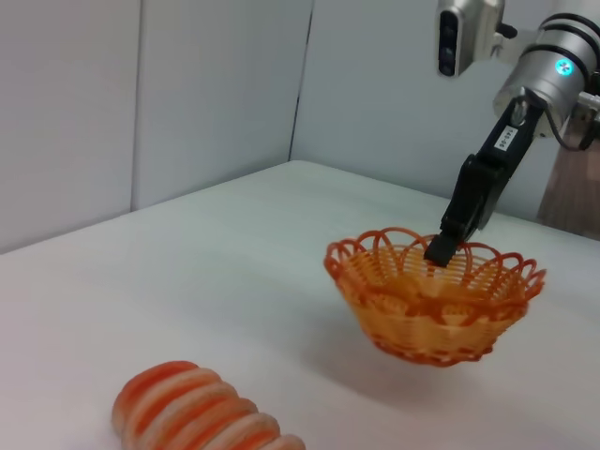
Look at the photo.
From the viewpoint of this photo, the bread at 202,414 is 10.6 inches away.
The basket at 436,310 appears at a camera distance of 12.7 inches.
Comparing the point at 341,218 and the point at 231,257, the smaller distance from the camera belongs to the point at 231,257.
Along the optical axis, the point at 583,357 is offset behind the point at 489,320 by 5.1 inches.
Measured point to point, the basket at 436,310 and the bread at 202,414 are 5.5 inches apart.
